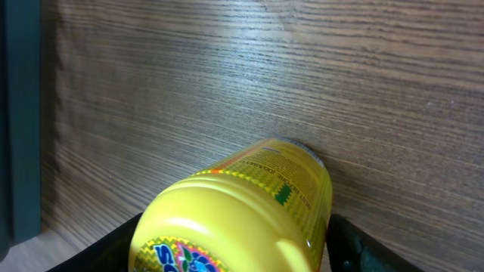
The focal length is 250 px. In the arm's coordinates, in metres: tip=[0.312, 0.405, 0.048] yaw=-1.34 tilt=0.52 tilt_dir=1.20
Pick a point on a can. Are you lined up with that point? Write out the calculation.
Can: pixel (237, 219)
Where the gripper would land: (281, 181)
Gap right in the image ≈ 0.014 m, ignoring height (the point only appears left of the landing spot because of the viewpoint)
Gap up in the image ≈ 0.018 m, ignoring height (the point only appears below the landing spot because of the viewpoint)
Image right, in the arm's axes = (cos(yaw), sin(yaw)) = (cos(-1.34), sin(-1.34)) = (0.229, -0.973)
Image up, in the arm's axes = (-sin(yaw), cos(yaw)) = (0.973, 0.229)
Move = gap right · image right + gap up · image up = 0.014 · (0.229, -0.973) + 0.018 · (0.973, 0.229) = (0.021, -0.010) m
Target = tip + move = (0.312, 0.405) + (0.021, -0.010) = (0.333, 0.395) m
Length of the move = √(0.021² + (-0.010)²) = 0.023 m
Lined up (within 0.02 m)? 0.023 ≥ 0.02, so no
